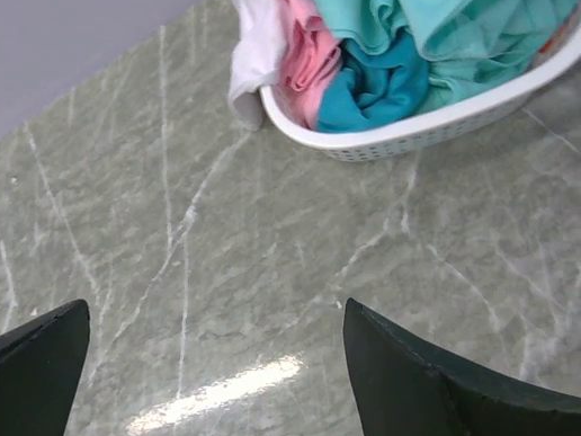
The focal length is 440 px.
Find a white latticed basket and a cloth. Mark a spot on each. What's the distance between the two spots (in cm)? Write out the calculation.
White latticed basket: at (431, 127), depth ≈ 30.7 cm
Cloth: at (376, 90), depth ≈ 33.9 cm
Offset across the image ≈ 4.7 cm
Depth offset = 33.9 - 30.7 = 3.2 cm
Distance = √(offset across the image² + depth offset²) = √(4.7² + 3.2²) = 5.7 cm
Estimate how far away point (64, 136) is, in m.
0.589
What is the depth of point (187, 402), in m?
0.423
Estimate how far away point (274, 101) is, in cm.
36.3
